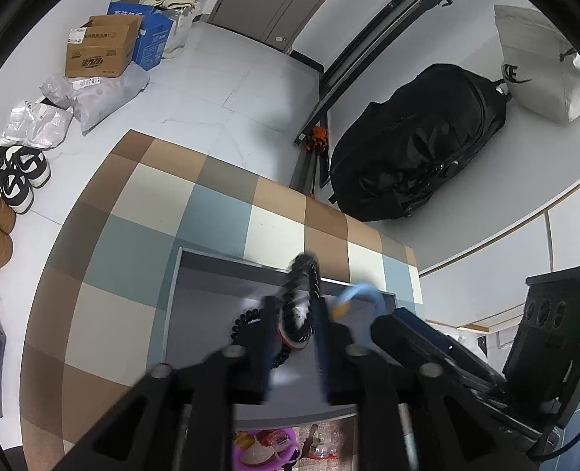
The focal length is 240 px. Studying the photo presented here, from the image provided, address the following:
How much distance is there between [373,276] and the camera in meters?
0.29

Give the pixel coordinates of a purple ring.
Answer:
(254, 449)

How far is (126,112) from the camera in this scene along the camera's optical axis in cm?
68.9

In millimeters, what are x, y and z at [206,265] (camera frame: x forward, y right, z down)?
(143, -52, 18)

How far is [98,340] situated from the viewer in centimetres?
11.7

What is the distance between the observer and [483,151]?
368 millimetres

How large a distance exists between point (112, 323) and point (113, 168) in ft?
0.47

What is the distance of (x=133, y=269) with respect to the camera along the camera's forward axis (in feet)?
0.51

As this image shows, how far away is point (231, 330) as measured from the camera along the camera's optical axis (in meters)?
0.17

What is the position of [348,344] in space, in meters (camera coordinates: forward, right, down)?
(0.082, 0.022, 0.041)

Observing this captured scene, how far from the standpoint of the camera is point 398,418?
0.04 meters

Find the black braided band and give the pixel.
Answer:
[303, 292]

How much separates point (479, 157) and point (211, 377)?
571mm

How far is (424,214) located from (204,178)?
0.47 meters

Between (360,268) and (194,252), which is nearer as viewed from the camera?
(194,252)

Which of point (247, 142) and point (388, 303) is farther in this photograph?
point (247, 142)

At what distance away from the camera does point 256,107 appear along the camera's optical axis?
3.619 feet

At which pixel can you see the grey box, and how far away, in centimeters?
[200, 292], 17.6 centimeters

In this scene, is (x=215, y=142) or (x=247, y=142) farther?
(x=247, y=142)

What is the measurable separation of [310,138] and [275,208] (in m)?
0.90
